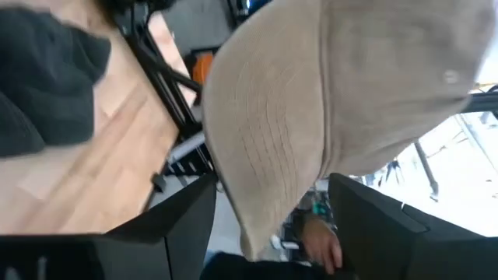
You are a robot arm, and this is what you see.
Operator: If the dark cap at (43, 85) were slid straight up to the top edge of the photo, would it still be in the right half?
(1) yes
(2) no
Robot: 2
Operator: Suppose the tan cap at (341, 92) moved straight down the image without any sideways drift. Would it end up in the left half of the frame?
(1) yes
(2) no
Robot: 2
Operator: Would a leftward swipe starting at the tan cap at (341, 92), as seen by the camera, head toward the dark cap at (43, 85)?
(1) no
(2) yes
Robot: 2
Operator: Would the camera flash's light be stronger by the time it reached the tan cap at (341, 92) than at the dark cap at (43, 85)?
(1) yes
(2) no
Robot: 1
